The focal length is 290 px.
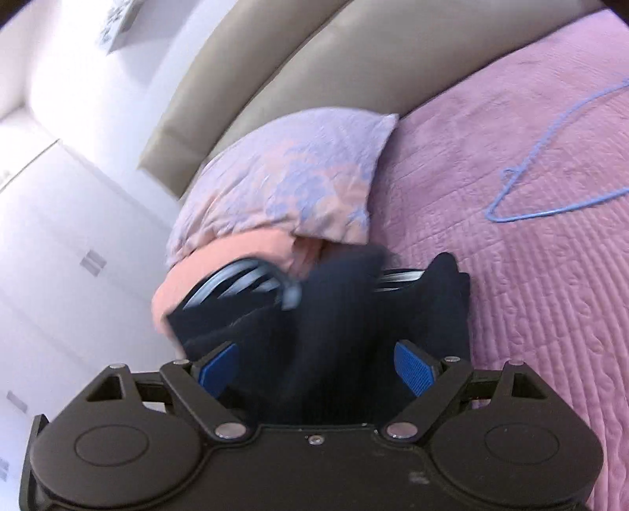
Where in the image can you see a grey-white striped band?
(243, 283)

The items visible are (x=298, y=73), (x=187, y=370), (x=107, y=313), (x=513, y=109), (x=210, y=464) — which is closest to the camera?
(x=210, y=464)

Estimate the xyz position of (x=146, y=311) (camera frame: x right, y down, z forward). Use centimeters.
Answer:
(-88.1, 19.7, 128.8)

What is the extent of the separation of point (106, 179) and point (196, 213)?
1.226 metres

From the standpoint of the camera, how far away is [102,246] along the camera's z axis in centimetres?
120.4

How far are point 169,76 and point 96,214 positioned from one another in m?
0.823

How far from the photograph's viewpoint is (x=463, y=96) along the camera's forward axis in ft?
1.667

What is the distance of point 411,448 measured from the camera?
0.050m

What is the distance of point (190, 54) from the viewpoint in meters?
0.834

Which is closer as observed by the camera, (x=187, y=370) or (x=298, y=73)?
(x=187, y=370)

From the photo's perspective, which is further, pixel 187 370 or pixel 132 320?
pixel 132 320

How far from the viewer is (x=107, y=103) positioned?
0.969 m

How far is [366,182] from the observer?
18.68 inches

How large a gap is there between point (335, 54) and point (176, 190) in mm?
758

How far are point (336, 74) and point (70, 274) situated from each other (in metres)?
1.444

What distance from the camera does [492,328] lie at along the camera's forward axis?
0.749ft

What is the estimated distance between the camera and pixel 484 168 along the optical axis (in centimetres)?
34.7

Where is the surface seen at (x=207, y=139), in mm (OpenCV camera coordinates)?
(-378, -452, 863)
